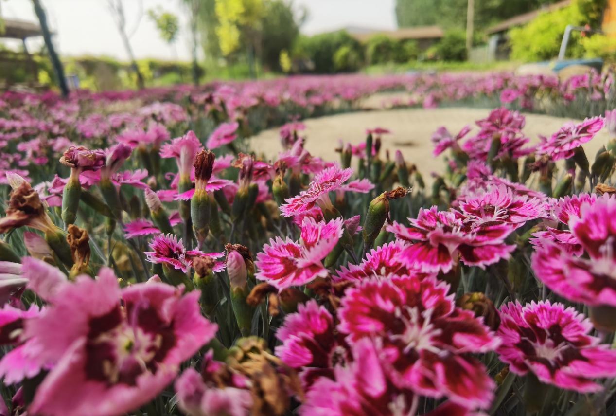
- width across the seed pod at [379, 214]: 0.01 m.
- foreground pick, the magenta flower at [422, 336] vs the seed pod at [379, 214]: The magenta flower.
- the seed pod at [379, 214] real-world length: 0.02 m.
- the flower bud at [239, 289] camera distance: 0.13 m.
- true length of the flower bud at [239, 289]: 0.03 m.
